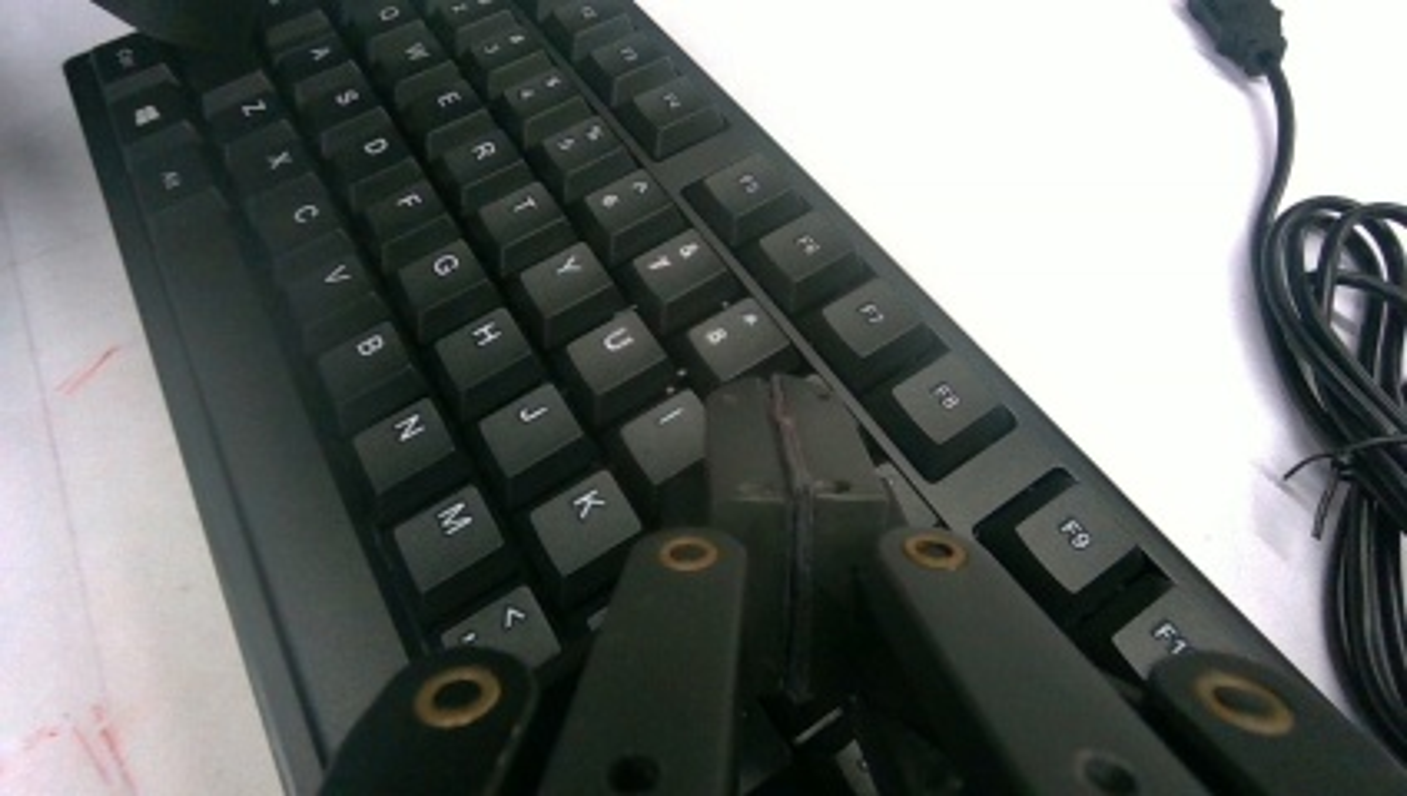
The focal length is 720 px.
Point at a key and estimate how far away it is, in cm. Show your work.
Location: (482, 349)
Edge pixels: (449, 383), (525, 343)
Size in pixels = sqrt((525 - 449)^2 + (383 - 343)^2) = 86 px
Physical size ≈ 1.5 cm
Depth = focal length * physical size / size in pixels = 720 * 1.5 / 86 = 12.6 cm
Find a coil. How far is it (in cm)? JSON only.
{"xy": [1329, 330], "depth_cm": 14.1}
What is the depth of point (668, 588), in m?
0.064
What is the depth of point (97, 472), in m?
0.139
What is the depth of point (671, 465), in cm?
11.5
